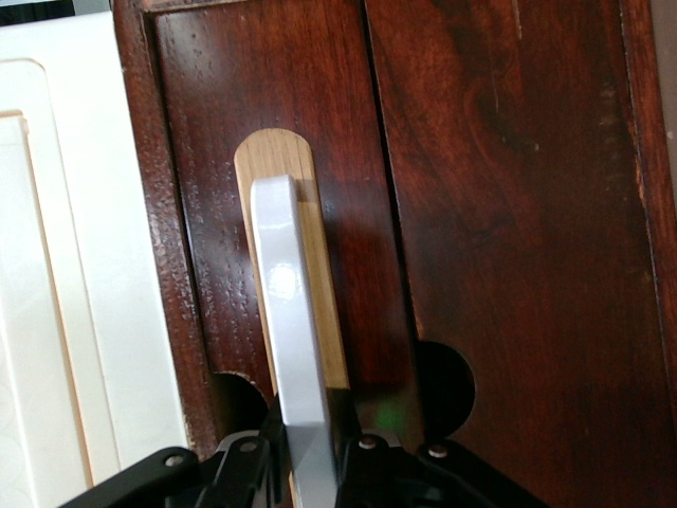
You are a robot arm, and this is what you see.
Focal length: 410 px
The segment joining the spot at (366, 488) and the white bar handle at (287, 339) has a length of 0.053 m.
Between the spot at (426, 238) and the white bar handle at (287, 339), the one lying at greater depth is the spot at (426, 238).
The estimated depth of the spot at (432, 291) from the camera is 0.156 m.
